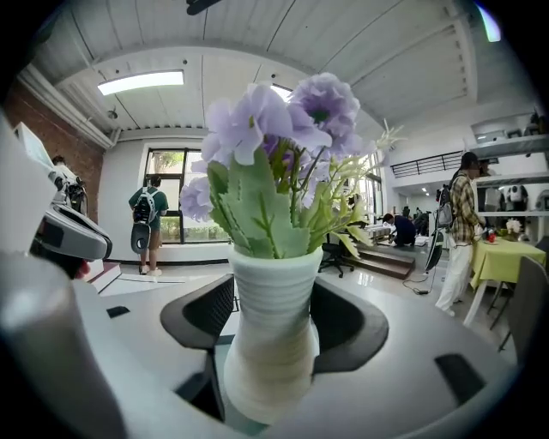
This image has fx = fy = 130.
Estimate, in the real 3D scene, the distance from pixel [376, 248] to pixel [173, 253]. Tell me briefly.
Straight-line distance, pixel [376, 248] to pixel [173, 253]: 4.09 meters.

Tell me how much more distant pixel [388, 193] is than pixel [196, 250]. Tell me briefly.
Seen from the camera, pixel [388, 193] lies further off than pixel [196, 250] by about 1.69 meters.

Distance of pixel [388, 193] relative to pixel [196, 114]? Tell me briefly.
Going straight from pixel [196, 114] to pixel [388, 193] covers 6.28 meters.

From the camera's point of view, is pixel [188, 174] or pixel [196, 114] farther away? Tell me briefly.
As for pixel [196, 114] and pixel [188, 174], the farther away is pixel [188, 174].

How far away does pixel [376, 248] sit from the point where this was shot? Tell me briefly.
Measured from the camera, pixel [376, 248] is 2.23 meters away.

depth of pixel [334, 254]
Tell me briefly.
In camera coordinates, pixel [334, 254] has a depth of 2.43 meters.

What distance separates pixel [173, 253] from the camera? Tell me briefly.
The range from the camera to pixel [173, 253] is 2.15 meters.

